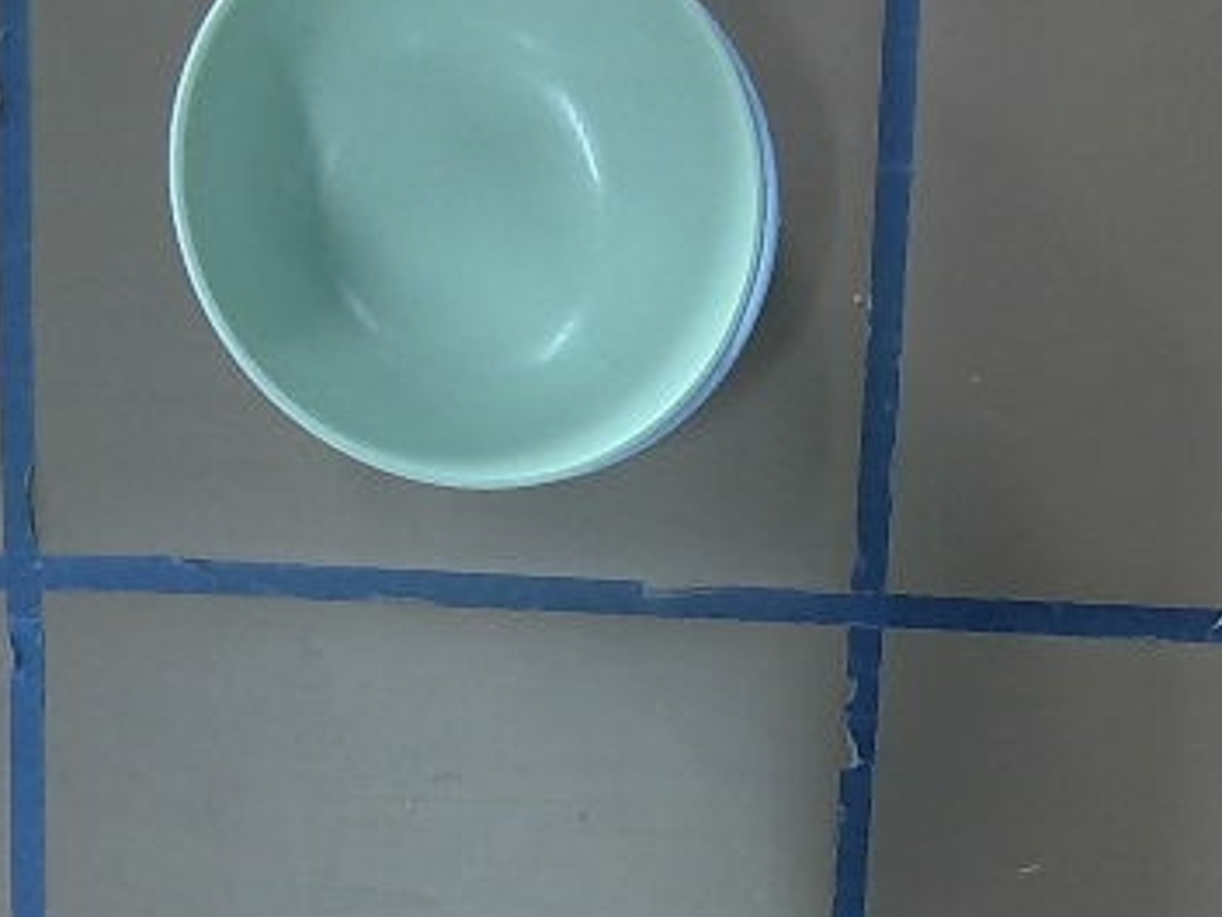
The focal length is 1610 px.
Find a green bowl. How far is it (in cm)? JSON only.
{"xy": [477, 158], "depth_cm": 43.2}
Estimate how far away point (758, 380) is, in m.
0.45
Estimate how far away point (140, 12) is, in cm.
43.9
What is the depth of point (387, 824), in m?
0.47
